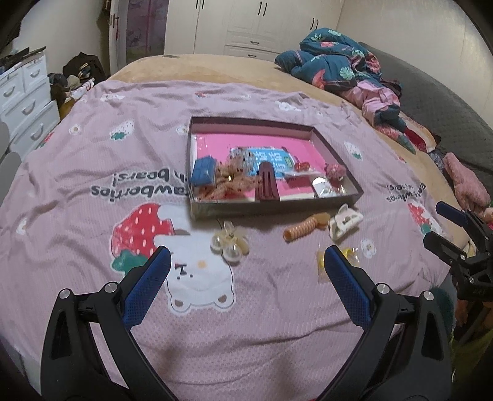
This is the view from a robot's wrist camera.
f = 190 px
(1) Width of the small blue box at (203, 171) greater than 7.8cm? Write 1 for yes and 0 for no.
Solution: 0
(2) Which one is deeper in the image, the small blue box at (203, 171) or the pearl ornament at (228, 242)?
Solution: The small blue box lies farther out.
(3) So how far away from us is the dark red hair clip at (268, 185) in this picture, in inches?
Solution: That's 11in.
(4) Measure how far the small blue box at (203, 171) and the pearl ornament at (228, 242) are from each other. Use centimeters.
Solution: Straight line: 11cm.
